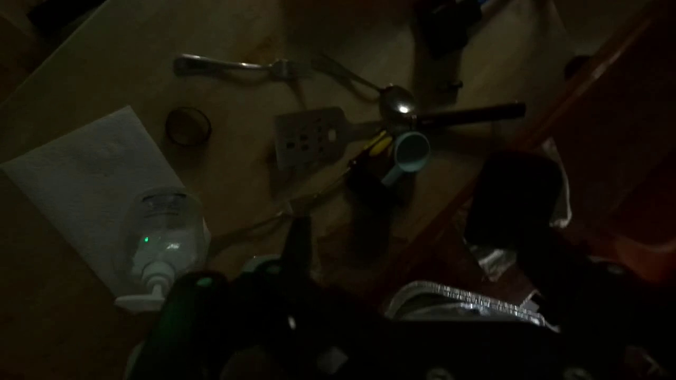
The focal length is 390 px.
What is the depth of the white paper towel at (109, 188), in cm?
56.2
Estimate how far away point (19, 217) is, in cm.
53.8
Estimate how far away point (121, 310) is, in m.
0.621
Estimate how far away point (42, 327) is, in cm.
59.1
